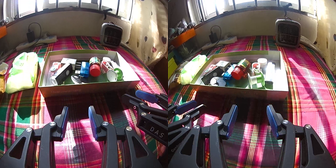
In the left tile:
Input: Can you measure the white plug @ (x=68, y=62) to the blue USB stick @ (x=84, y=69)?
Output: 4.9 cm
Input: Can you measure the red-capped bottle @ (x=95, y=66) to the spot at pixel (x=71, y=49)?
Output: 18.5 cm
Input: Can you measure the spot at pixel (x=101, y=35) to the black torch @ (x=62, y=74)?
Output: 32.9 cm
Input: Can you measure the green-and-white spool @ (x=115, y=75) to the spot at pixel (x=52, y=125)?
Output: 16.8 cm
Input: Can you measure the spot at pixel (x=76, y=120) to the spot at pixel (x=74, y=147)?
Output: 5.0 cm
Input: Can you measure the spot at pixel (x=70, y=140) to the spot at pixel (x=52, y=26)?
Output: 57.4 cm
